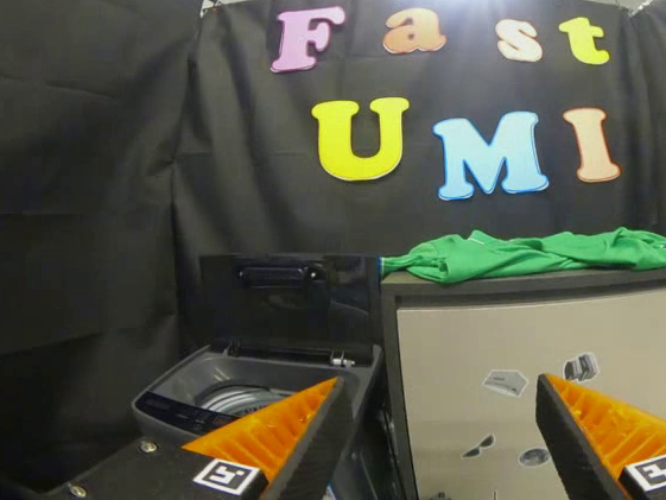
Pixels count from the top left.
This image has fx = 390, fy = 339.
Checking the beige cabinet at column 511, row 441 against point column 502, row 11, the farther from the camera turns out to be point column 502, row 11.
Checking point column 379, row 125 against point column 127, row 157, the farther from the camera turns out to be point column 379, row 125.
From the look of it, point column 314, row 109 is 1.27 meters from the camera.
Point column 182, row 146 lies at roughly 1.23 meters from the camera.
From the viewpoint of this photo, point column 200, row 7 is 1.26 meters away.
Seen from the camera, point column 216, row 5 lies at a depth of 1.30 meters.
